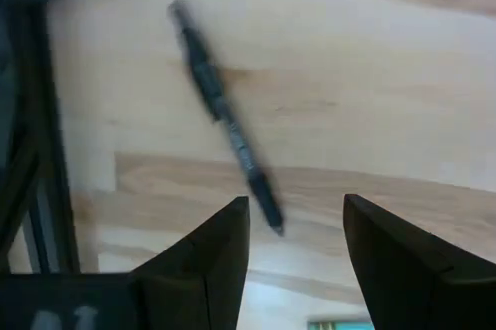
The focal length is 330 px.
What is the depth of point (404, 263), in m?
0.068
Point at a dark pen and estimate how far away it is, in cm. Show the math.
Position in the image: (225, 125)
Endpoints: (172, 4), (279, 234)
Span in pixels = √((279 - 172)² + (234 - 4)²) = 254 px
Actual span ≈ 14.8 cm
Depth = focal length × actual span / span in pixels = 330 × 14.8 / 254 = 19.2 cm
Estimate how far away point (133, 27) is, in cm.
16.5
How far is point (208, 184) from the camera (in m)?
0.202
